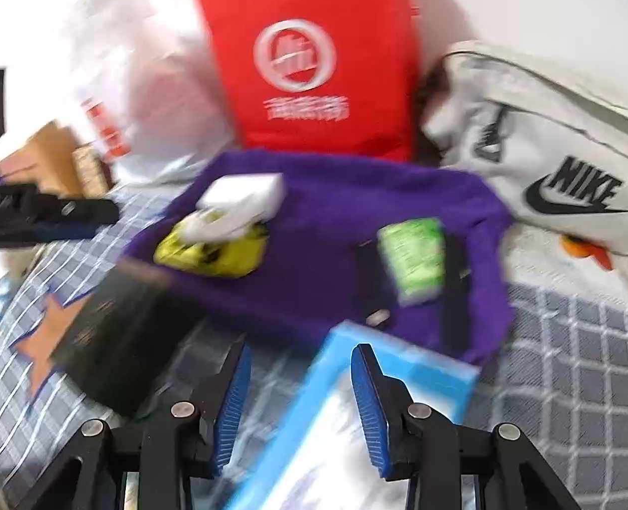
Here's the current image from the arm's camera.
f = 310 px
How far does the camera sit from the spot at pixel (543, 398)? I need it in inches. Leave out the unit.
6.3
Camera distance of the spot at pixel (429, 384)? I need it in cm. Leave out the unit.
14.4
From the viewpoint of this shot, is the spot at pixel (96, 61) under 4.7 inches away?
no
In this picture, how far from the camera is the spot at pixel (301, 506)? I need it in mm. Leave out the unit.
112
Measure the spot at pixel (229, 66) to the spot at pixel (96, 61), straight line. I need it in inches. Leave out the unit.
7.0
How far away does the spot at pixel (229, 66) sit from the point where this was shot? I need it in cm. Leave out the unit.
31.4
